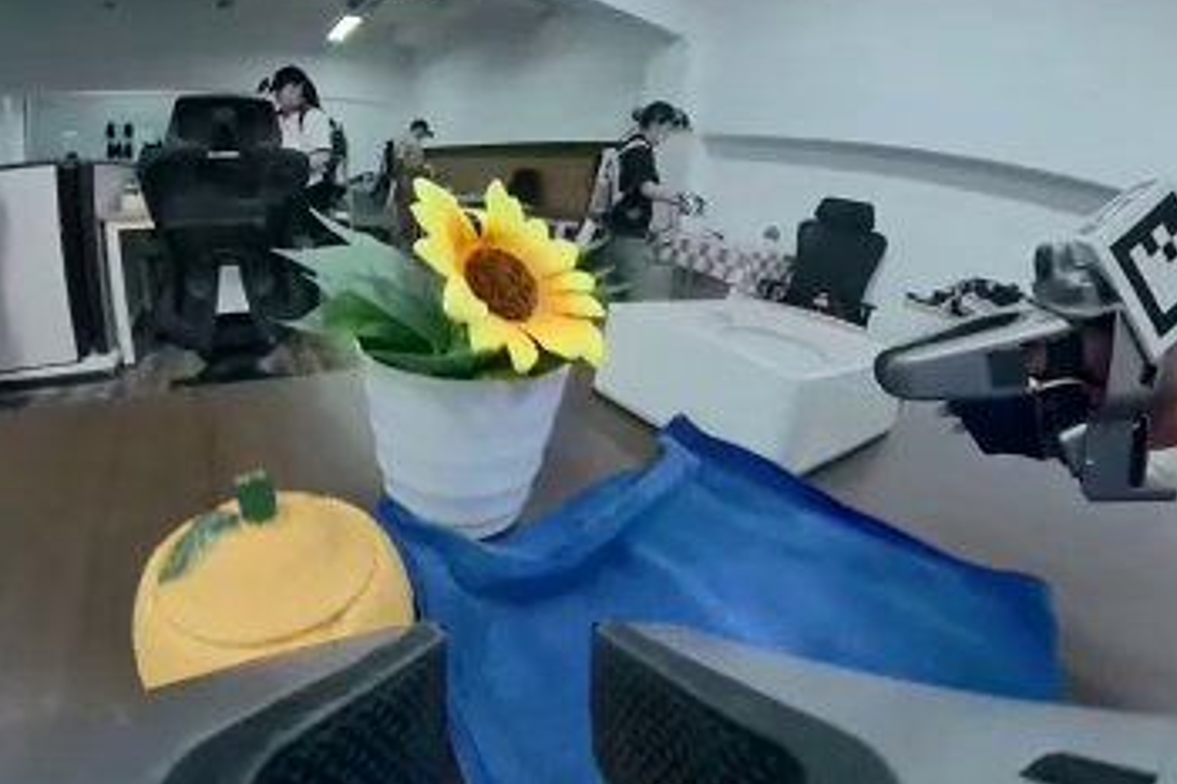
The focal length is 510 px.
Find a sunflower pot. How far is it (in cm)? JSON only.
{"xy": [459, 449], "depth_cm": 22.5}
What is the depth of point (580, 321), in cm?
21.9
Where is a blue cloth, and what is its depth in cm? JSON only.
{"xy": [704, 540], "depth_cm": 26.2}
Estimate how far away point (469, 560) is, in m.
0.215
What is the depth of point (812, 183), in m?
2.659
